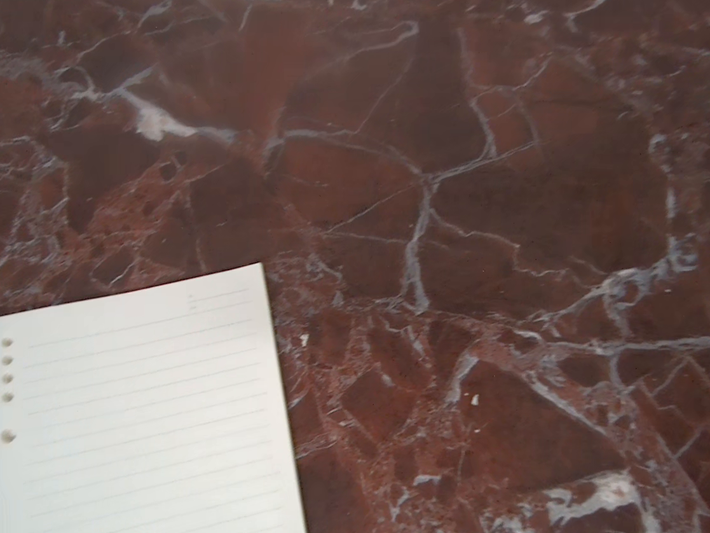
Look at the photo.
the spot at [628, 401] z-depth (inches): 9.1
the spot at [402, 295] depth (from camera) (inches): 10.0
distance camera to the spot at [297, 518] (inches): 8.5
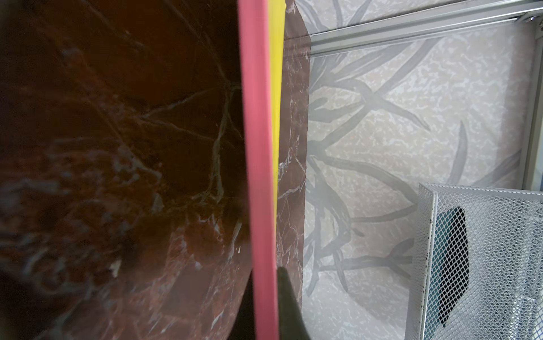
the spot at [394, 149] z-depth (inches): 15.7
the spot at [453, 237] depth (from camera) (inches): 12.3
distance camera to the spot at [177, 205] (inches): 4.3
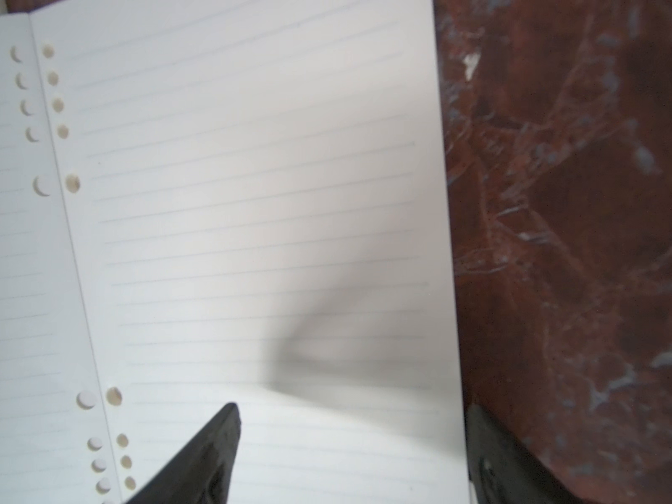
the spot at [419, 19] z-depth (inches): 3.3
the spot at [647, 284] depth (from camera) (inches): 2.9
distance camera to the spot at [28, 277] (inches): 5.3
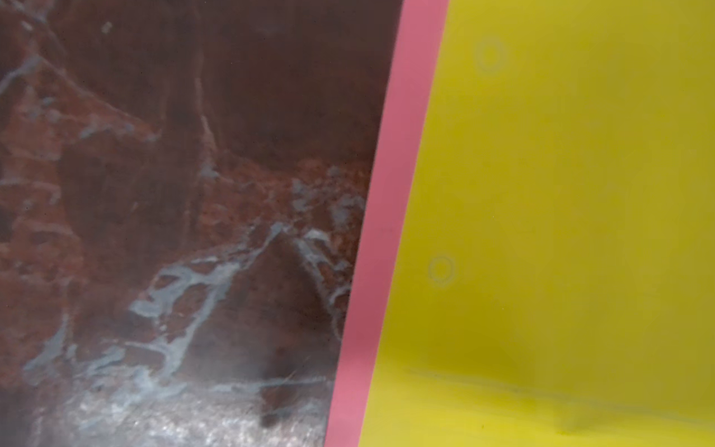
the spot at [164, 102] z-depth (inches): 3.8
the spot at [243, 424] depth (from camera) (inches): 4.2
distance camera to the spot at [493, 133] (inches): 3.6
